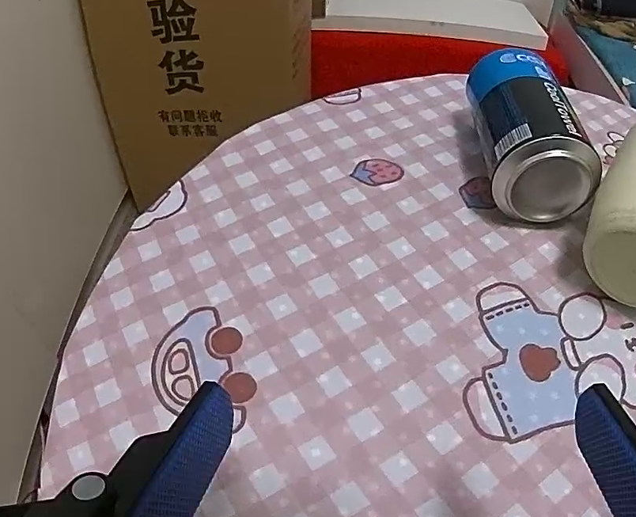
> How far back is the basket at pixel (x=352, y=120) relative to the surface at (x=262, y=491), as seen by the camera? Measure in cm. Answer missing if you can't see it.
missing
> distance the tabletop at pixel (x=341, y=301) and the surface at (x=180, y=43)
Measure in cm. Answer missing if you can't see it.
82.8 centimeters
